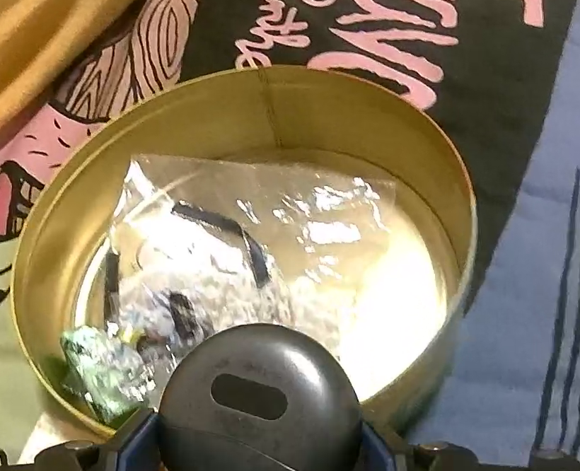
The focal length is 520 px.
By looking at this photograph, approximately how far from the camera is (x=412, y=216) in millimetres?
372

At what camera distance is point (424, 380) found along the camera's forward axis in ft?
0.815

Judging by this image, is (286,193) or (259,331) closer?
(259,331)

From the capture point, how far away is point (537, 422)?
26.2 centimetres

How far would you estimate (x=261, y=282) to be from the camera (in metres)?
0.324

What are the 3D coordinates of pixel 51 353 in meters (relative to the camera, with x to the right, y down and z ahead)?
(-0.145, 0.070, 0.292)

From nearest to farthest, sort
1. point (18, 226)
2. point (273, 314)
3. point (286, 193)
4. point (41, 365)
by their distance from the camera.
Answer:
point (41, 365) < point (273, 314) < point (286, 193) < point (18, 226)

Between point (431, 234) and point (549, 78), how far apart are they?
234 millimetres

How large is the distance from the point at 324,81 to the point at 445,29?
241 millimetres

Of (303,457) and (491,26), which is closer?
(303,457)

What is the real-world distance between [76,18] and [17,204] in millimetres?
252

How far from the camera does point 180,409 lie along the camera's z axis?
125mm

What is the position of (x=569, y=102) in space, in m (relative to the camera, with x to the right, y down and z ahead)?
(0.256, -0.127, 0.424)

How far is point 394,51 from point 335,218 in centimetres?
25.4

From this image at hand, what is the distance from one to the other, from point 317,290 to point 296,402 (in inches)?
8.06

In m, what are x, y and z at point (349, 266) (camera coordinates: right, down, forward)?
(0.038, 0.020, 0.335)

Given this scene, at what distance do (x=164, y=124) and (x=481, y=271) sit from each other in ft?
0.837

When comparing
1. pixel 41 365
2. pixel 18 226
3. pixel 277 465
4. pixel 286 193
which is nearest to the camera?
pixel 277 465

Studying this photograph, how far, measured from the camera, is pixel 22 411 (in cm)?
30.8

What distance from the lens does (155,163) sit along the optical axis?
14.31 inches

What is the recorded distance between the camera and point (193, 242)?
33.8 centimetres

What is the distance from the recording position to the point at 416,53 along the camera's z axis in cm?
49.6
